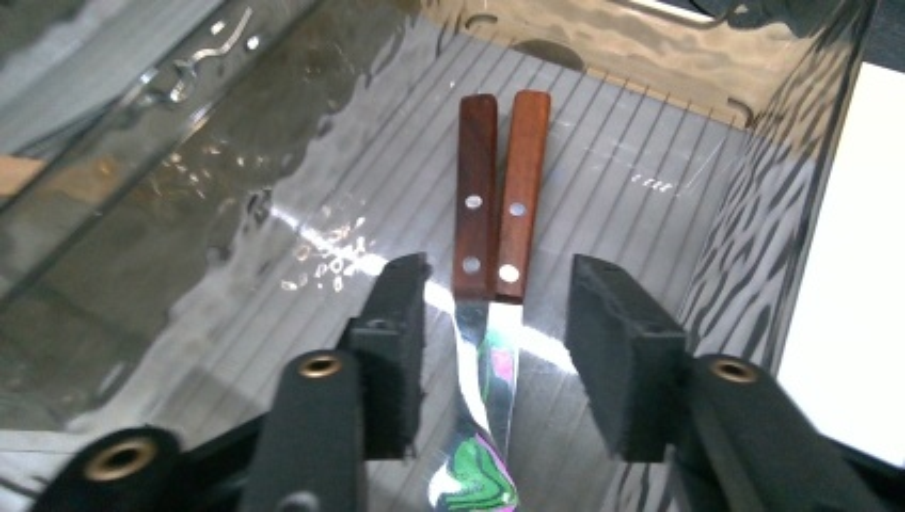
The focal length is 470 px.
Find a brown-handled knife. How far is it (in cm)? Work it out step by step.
Pixel: (494, 218)
Opposite edges: (454, 265), (528, 274)
Size in the image = sqrt((528 - 454)^2 + (274 - 265)^2) = 75 px
Actual size: about 2.8 cm
Depth = focal length * actual size / size in the image = 470 * 2.8 / 75 = 17.5 cm
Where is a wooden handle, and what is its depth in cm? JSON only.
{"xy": [532, 101], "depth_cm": 20.6}
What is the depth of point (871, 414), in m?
0.158
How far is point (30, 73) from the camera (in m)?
0.236
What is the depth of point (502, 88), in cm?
22.5
